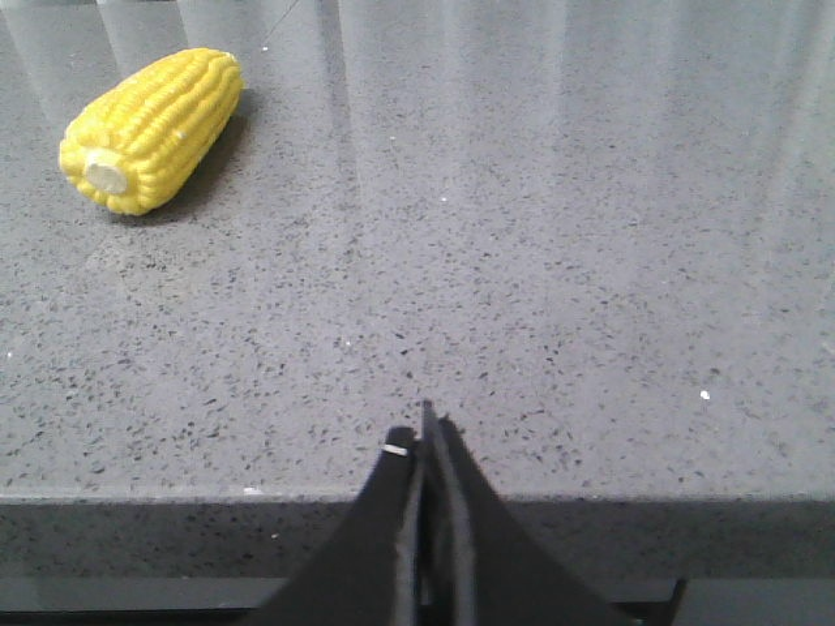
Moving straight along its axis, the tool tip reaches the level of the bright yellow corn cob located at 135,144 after 18 cm.
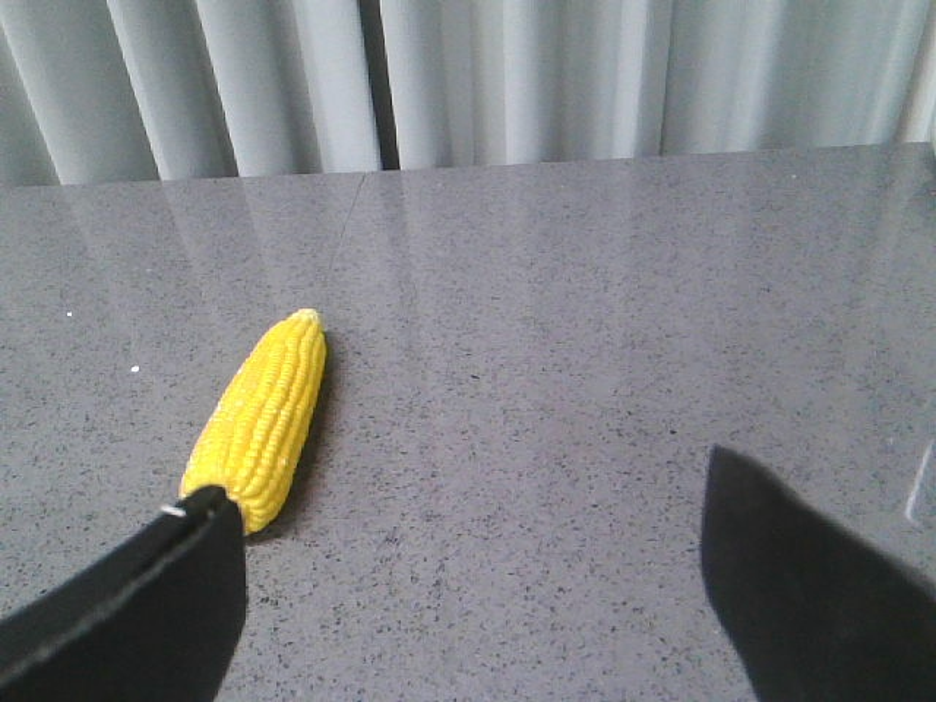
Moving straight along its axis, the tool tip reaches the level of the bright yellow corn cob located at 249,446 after 21 cm.
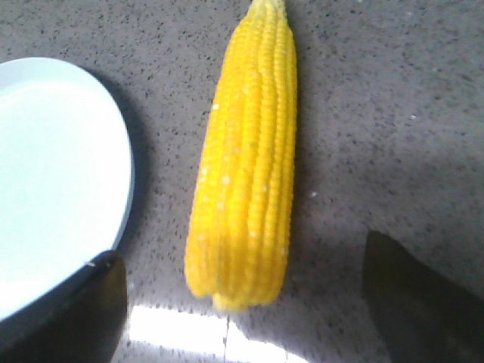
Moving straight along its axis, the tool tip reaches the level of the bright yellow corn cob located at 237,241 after 5 cm.
